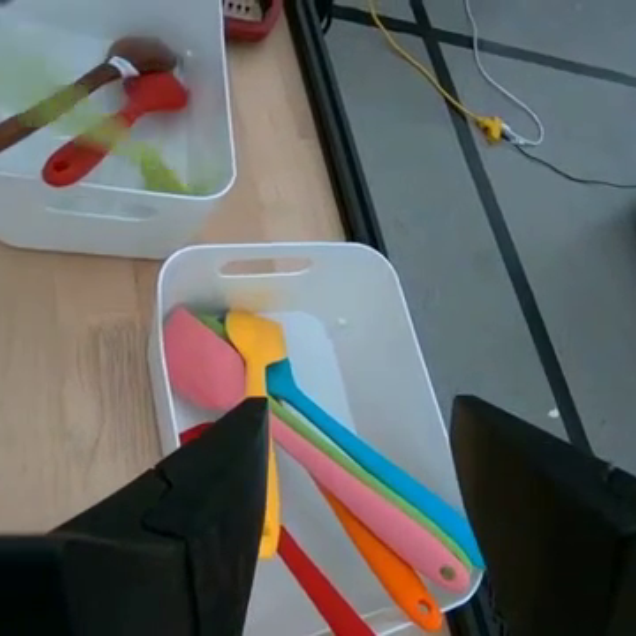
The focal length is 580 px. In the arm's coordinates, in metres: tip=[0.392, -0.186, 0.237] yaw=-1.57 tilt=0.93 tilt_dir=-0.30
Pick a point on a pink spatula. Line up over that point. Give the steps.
Pink spatula: at (207, 361)
Spot straight below the gripper: (153, 564)
Offset right in the image: about 0.009 m
Offset up in the image: about 0.099 m
Image right, in the arm's axes = (cos(yaw), sin(yaw)) = (cos(-1.57), sin(-1.57)) = (0.001, -1.000)
Image up, in the arm's axes = (-sin(yaw), cos(yaw)) = (1.000, 0.001)
Move = offset right * image right + offset up * image up = 0.009 * (0.001, -1.000) + 0.099 * (1.000, 0.001) = (0.099, -0.009) m
Goal = tip + move = (0.392, -0.186) + (0.099, -0.009) = (0.491, -0.195) m
Length of the move = sqrt(0.099^2 + (-0.009)^2) = 0.099 m
Lined up to begin with (within 0.02 m)? 0.099 >= 0.02, so no
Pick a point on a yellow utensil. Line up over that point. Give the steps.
Yellow utensil: at (253, 345)
Spot straight below the gripper: (153, 564)
Offset right in the image: about 0.033 m
Offset up in the image: about 0.110 m
Image right, in the arm's axes = (cos(yaw), sin(yaw)) = (cos(-1.57), sin(-1.57)) = (0.001, -1.000)
Image up, in the arm's axes = (-sin(yaw), cos(yaw)) = (1.000, 0.001)
Move = offset right * image right + offset up * image up = 0.033 * (0.001, -1.000) + 0.110 * (1.000, 0.001) = (0.110, -0.033) m
Goal = tip + move = (0.392, -0.186) + (0.110, -0.033) = (0.502, -0.219) m
Length of the move = sqrt(0.110^2 + (-0.033)^2) = 0.115 m
Lined up to begin with (within 0.02 m)? 0.115 >= 0.02, so no
